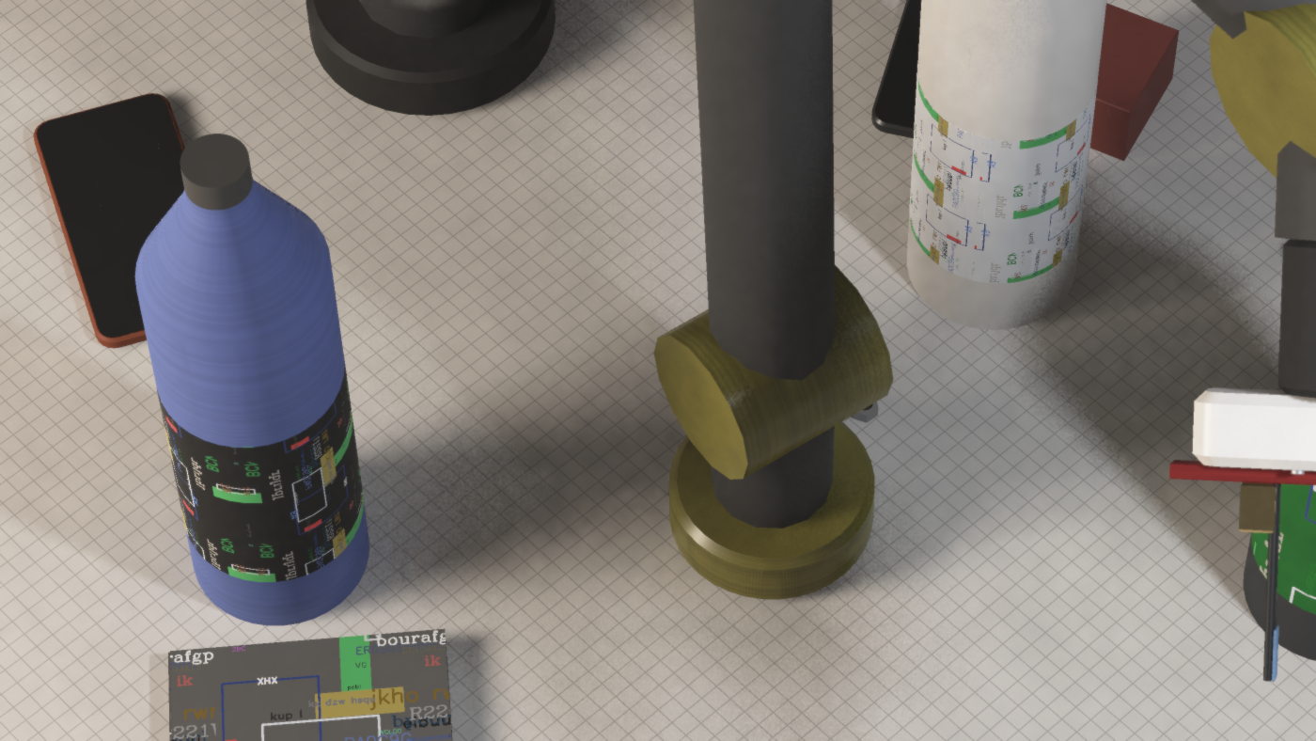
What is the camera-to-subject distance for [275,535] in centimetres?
190.1

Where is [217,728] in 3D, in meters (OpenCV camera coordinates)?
(-0.211, 0.171, 1.919)

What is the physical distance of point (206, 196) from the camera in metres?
1.735

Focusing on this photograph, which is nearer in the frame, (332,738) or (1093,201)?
(332,738)

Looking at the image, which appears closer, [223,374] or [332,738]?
[223,374]

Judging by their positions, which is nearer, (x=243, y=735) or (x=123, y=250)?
(x=243, y=735)

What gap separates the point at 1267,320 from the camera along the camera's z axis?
2.064m

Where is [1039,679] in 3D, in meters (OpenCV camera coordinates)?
(0.184, 0.149, 1.941)

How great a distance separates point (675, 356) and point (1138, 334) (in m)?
0.302

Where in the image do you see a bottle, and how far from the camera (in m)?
(254,392), 1.806 m

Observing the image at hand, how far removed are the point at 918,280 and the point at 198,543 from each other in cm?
40.2

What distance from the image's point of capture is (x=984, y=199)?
1.976 metres

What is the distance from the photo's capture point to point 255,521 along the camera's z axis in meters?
1.890

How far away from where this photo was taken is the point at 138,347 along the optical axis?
206.5 centimetres

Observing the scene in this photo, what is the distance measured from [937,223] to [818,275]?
0.219 m

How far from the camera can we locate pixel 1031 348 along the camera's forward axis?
2056 mm

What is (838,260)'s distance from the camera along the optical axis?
2090mm

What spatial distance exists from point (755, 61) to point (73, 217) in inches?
21.70
